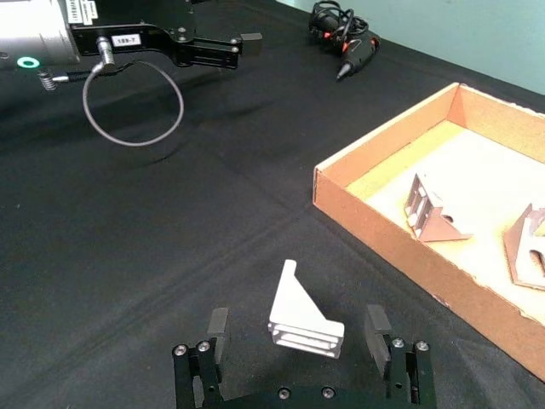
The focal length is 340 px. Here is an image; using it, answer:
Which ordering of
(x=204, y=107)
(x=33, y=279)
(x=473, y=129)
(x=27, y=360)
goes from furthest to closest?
(x=204, y=107) → (x=473, y=129) → (x=33, y=279) → (x=27, y=360)

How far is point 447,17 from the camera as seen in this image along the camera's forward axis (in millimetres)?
687

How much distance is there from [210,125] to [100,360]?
0.246m

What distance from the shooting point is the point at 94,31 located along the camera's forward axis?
25.3 centimetres

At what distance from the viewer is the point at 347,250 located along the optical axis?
0.248 meters

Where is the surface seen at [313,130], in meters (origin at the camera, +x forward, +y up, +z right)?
(0.354, 0.079, 0.044)

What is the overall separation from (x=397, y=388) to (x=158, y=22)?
290 millimetres

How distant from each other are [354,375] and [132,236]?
187 millimetres

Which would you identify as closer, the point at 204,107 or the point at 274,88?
the point at 204,107

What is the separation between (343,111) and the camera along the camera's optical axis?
0.380 m

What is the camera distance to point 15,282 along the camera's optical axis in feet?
0.775

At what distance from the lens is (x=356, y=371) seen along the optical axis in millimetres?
191

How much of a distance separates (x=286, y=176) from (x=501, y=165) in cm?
19.8

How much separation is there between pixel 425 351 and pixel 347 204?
0.126 m

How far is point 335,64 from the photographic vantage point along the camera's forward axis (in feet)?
1.513

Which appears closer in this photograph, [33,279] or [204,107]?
[33,279]

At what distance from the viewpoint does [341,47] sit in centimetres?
46.5

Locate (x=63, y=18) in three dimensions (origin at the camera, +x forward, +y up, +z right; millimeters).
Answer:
(243, 137, -153)

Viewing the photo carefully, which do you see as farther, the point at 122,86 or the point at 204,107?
the point at 122,86

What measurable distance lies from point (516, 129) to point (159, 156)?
0.341 metres

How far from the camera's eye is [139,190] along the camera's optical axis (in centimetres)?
29.8

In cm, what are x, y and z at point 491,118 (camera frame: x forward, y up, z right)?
(32.3, 8.5, 21.4)

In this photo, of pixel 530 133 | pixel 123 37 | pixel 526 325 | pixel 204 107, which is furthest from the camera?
pixel 204 107
